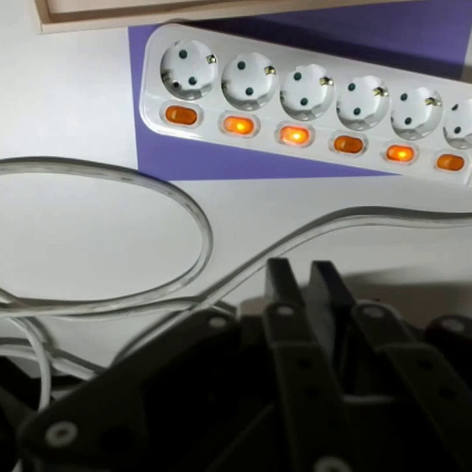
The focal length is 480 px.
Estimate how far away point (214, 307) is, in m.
0.456
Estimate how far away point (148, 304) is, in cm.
45.1
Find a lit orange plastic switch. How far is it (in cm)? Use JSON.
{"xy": [295, 135], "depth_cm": 35.5}
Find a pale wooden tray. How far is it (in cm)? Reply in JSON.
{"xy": [108, 21], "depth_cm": 32.6}
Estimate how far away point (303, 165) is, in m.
0.403
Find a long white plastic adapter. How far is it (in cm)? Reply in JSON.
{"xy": [351, 108], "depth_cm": 36.3}
